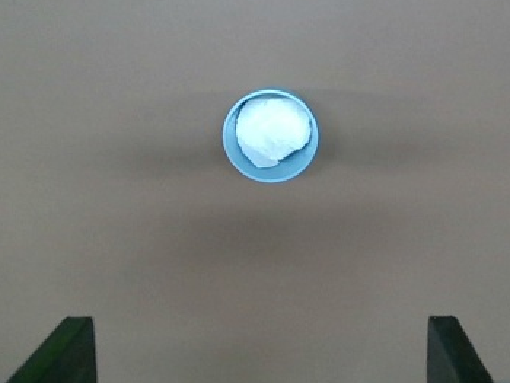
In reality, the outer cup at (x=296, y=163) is 8.4 centimeters wide.
